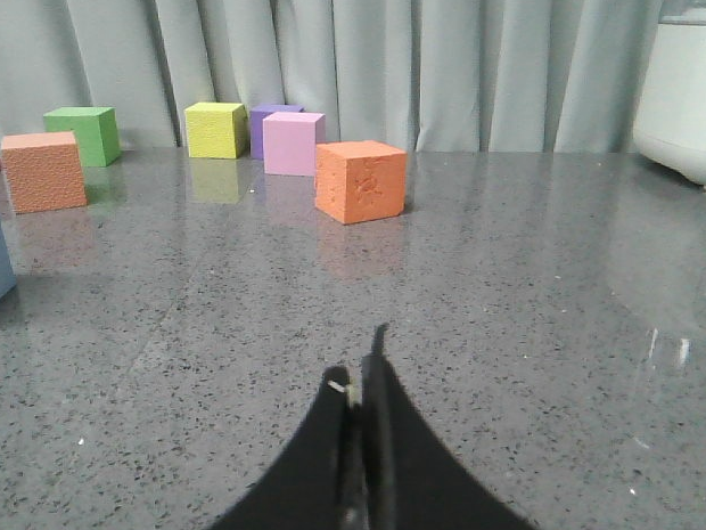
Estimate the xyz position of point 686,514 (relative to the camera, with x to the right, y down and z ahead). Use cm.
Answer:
(12.4, 9.3, 21.3)

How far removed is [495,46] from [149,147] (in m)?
0.472

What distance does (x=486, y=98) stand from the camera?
745 mm

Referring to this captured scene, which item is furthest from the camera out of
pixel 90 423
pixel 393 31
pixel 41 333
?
pixel 393 31

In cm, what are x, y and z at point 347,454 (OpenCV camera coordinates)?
(-0.1, 2.9, 8.6)

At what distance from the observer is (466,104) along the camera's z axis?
2.414 ft

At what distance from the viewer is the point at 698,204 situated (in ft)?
1.829

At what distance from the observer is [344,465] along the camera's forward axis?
0.081 m

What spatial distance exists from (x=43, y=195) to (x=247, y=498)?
51.9 centimetres

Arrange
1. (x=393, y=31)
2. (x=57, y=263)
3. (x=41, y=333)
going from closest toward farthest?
(x=41, y=333)
(x=57, y=263)
(x=393, y=31)

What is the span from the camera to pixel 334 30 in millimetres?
705

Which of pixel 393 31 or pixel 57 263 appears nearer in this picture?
pixel 57 263

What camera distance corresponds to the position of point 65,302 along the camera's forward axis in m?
0.356

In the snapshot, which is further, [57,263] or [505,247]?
[505,247]

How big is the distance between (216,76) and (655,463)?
67.8 centimetres

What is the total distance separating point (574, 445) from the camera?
24.6 cm

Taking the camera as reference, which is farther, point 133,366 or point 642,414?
point 133,366

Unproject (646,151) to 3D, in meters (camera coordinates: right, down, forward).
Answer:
(0.343, -0.133, 0.662)

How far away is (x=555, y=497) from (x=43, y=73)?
77.7cm

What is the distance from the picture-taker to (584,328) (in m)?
0.335

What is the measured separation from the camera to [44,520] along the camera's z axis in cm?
20.7

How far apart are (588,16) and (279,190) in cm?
44.0

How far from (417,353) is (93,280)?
0.228m
